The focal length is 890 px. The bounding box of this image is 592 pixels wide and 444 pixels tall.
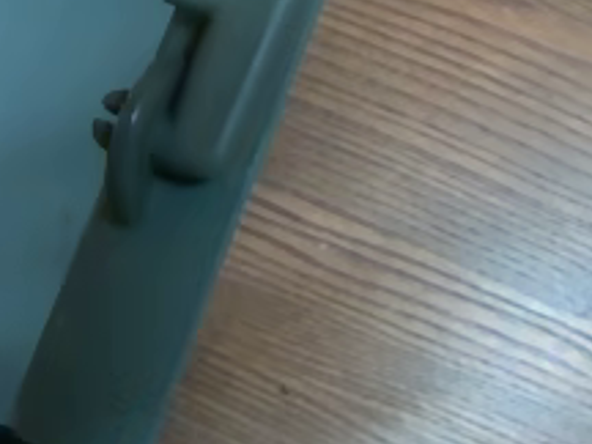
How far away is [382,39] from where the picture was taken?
0.388 m

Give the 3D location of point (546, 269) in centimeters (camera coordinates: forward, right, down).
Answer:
(37.5, 10.8, 2.1)

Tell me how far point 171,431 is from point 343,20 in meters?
0.186

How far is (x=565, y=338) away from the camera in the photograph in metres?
0.372

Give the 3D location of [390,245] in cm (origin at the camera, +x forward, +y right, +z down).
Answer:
(38.1, 4.1, 1.0)

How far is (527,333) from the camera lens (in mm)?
373

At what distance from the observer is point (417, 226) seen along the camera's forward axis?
1.247ft

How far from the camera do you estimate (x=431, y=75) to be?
38.5 cm

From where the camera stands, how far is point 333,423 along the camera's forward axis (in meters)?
0.377

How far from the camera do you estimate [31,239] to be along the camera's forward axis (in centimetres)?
39.0

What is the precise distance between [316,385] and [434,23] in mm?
164

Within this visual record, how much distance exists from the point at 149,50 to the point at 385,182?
114 millimetres

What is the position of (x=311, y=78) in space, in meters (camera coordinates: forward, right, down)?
(0.389, 0.008, -0.062)

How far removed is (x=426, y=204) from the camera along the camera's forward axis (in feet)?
1.249

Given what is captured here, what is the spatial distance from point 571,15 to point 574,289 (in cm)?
12.3

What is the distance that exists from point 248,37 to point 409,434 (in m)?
0.246

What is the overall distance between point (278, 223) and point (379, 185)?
46 millimetres

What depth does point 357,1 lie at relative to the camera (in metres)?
0.390
